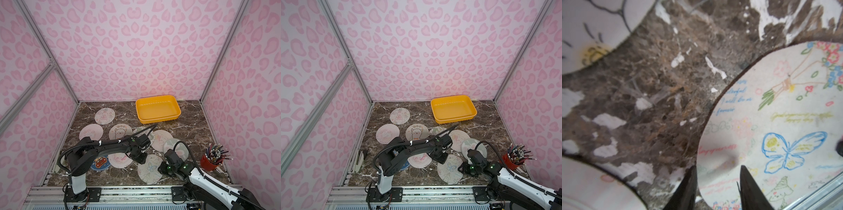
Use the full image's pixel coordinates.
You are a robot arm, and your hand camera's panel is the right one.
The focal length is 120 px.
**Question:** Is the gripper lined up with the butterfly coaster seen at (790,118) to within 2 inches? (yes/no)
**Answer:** No.

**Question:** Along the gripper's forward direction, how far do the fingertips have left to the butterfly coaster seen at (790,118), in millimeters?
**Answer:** About 20 millimeters, forward only.

